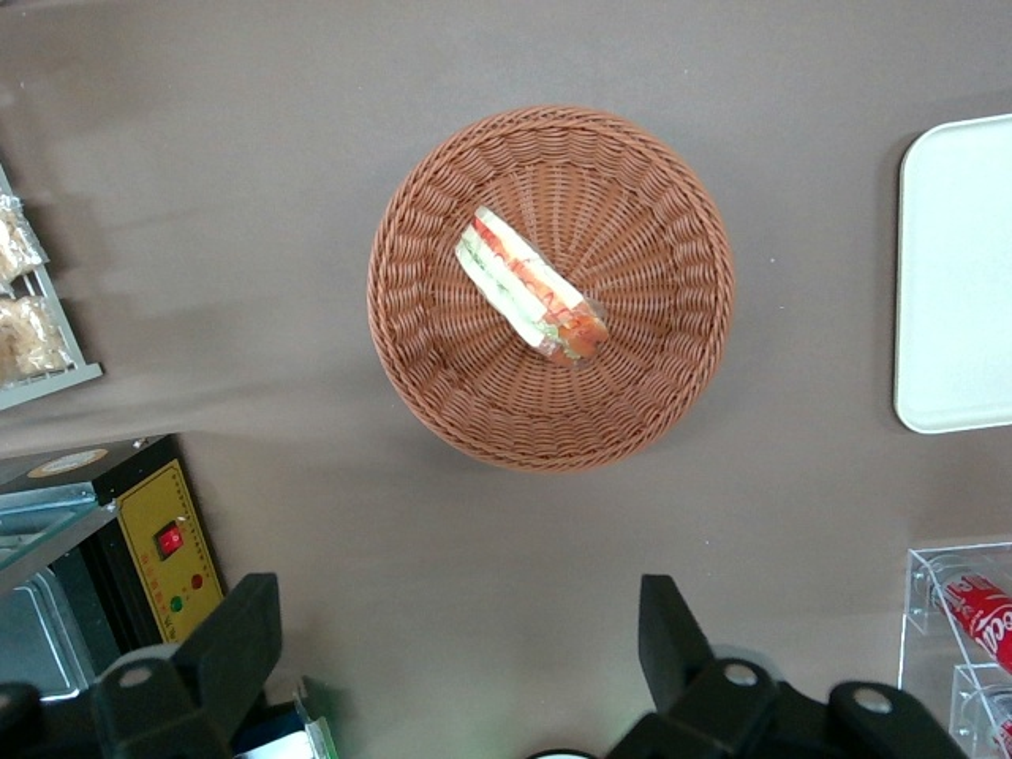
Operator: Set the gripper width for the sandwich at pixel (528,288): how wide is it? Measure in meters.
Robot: The sandwich at pixel (528,288): about 0.049 meters.
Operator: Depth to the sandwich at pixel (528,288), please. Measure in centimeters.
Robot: 43.9 centimeters or so.
